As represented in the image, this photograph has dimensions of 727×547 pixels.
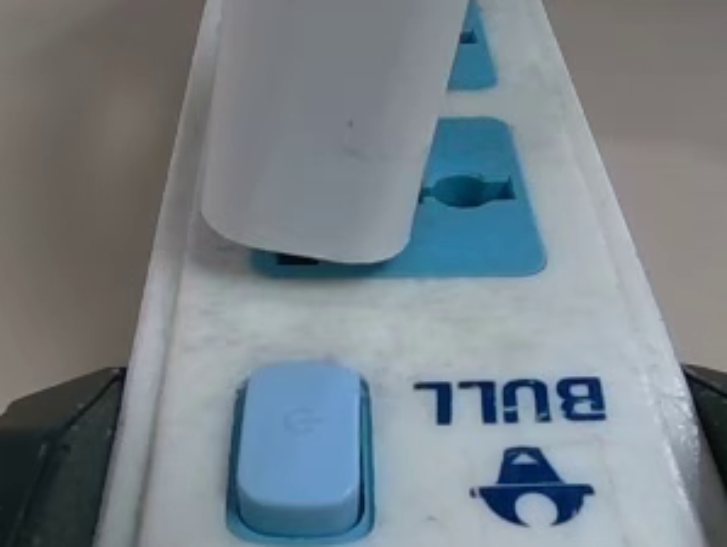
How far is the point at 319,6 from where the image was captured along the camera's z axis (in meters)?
0.08

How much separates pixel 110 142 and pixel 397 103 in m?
0.10

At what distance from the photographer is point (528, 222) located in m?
0.12

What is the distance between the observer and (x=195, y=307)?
4.04 inches

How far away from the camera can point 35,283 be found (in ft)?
0.49

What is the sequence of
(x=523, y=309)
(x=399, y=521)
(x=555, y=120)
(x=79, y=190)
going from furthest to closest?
(x=79, y=190) > (x=555, y=120) > (x=523, y=309) > (x=399, y=521)

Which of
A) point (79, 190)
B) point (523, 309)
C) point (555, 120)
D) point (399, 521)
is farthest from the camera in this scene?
point (79, 190)

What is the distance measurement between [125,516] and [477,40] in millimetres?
97

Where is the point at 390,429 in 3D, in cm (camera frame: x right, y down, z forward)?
(0.2, 1.5, 9.0)

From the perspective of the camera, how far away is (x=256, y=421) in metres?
0.09

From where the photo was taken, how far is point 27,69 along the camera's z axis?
0.20 metres

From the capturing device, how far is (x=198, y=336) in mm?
99

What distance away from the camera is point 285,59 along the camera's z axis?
0.09 metres

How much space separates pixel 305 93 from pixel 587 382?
3.9 centimetres

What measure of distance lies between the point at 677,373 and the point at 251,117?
1.94 inches

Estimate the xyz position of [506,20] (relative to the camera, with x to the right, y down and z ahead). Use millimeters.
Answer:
(23, -40, 157)

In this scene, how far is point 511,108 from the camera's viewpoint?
13.7 centimetres

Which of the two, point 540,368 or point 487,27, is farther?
point 487,27

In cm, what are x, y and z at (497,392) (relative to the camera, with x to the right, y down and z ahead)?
(1.3, 1.2, 9.4)

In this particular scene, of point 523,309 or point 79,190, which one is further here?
point 79,190

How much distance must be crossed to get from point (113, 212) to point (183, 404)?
3.14 inches
